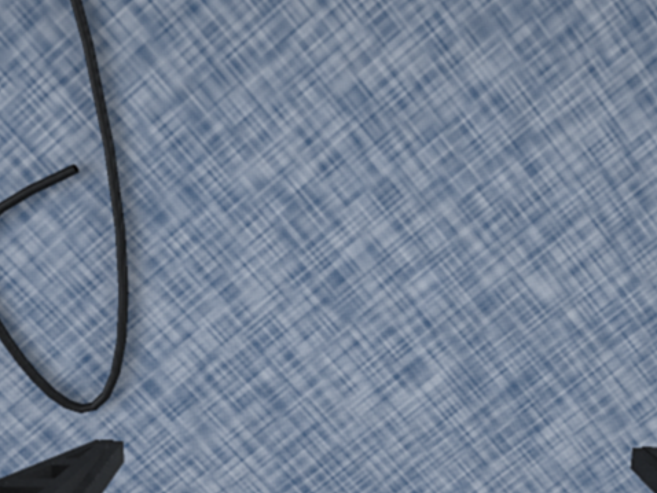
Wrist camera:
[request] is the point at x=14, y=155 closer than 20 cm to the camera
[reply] no
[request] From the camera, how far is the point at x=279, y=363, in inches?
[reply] 13.4
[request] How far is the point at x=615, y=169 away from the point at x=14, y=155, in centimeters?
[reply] 32.2
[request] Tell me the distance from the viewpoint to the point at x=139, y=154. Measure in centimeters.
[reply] 31.8
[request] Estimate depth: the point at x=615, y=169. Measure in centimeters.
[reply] 32.3
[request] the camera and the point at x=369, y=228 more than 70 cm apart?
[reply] no
